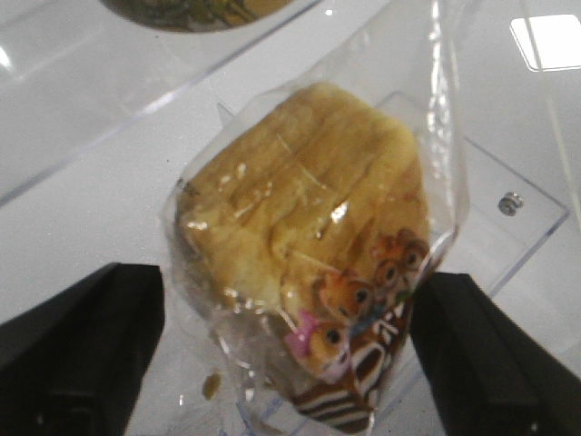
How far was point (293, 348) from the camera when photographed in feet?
0.302

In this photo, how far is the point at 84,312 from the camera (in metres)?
0.086

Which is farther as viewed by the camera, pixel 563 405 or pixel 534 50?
pixel 534 50

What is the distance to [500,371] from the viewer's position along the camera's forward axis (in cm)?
7.5

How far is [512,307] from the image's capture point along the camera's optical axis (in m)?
0.266

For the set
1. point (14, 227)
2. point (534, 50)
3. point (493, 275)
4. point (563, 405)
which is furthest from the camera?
point (534, 50)

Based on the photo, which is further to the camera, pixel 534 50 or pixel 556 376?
pixel 534 50

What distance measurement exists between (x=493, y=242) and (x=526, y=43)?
196mm

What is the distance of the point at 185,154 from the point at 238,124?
4.6cm

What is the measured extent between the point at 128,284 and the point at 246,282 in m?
0.026

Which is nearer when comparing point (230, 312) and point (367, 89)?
point (230, 312)

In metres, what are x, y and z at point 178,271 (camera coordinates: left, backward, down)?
(0.029, -0.114, 0.019)

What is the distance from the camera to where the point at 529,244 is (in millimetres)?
287

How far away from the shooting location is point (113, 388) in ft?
0.247

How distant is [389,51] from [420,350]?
32.5 cm

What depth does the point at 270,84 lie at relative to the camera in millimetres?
364

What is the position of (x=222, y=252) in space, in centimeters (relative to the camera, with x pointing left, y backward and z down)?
(1.5, -10.0, 1.2)

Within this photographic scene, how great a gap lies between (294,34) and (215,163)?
0.309 meters

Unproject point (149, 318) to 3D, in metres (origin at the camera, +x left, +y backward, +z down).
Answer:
(0.031, -0.097, 0.026)

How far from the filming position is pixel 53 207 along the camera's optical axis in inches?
12.26

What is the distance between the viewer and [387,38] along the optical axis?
388 mm

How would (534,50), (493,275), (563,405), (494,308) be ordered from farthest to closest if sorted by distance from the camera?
1. (534,50)
2. (493,275)
3. (494,308)
4. (563,405)
